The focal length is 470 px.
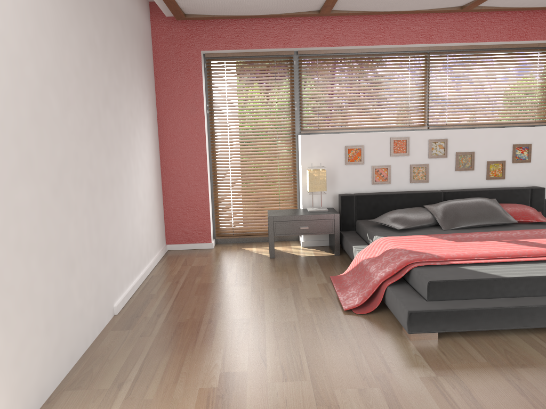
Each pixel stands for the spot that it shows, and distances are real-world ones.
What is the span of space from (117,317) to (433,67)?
4095 millimetres

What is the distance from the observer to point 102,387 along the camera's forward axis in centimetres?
235

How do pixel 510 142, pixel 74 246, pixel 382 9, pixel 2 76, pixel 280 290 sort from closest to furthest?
pixel 2 76, pixel 74 246, pixel 280 290, pixel 382 9, pixel 510 142

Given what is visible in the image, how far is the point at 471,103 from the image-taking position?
5.30 m

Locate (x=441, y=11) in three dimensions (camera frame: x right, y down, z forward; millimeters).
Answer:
(1670, -1913, 4693)

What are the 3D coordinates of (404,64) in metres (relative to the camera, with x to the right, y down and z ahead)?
(1.44, -1.53, 5.16)

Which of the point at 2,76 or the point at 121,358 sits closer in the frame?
the point at 2,76

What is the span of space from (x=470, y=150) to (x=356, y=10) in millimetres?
1892

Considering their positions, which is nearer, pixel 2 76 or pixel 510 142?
pixel 2 76

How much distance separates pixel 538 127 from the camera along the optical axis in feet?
16.5

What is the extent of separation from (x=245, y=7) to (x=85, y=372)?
318 cm

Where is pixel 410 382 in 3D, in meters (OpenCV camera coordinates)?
(0.67, 0.86, 2.29)

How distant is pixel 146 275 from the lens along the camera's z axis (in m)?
4.18

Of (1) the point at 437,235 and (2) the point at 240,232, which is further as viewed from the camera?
(2) the point at 240,232

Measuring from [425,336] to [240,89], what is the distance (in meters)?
3.37

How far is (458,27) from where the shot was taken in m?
4.95

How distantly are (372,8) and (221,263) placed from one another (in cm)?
282

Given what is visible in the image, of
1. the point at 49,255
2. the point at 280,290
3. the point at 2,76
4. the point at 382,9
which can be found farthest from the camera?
the point at 382,9

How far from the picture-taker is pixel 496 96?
17.2ft

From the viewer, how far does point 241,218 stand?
211 inches

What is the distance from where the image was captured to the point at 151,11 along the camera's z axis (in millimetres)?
4831

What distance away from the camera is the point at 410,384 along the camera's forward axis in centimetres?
227

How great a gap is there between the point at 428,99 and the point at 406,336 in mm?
3294
